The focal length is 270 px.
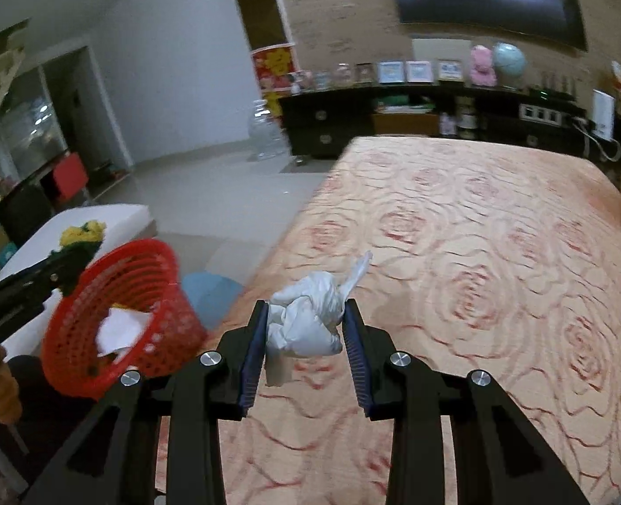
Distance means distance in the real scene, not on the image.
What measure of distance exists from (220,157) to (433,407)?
242.6 centimetres

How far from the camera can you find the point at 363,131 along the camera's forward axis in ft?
4.282

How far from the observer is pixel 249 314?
0.869 feet

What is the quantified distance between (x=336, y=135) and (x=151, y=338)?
1.395m

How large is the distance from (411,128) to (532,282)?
4.041ft

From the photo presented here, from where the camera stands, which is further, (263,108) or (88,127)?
(88,127)

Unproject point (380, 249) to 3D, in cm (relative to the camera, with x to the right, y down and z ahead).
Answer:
(7.9, -0.4, 30.3)

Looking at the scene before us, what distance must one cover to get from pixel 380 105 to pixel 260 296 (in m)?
1.309

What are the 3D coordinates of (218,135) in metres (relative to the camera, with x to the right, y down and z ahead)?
(-0.820, -1.045, 2.175)

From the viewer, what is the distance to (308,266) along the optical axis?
0.304 meters

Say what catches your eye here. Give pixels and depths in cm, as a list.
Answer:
- crumpled white tissue (308,327): 10.6 cm
- rose-patterned table (485,261): 25.1 cm
- basket (132,319): 27.9 cm

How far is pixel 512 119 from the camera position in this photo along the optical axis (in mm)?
870

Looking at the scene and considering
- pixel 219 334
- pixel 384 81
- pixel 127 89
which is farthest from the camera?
pixel 127 89

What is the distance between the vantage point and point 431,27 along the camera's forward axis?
104.4 centimetres

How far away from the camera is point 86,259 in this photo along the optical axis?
6.26 inches

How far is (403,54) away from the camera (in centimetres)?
124.3

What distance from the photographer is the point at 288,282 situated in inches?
11.43

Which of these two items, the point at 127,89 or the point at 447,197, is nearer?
the point at 447,197
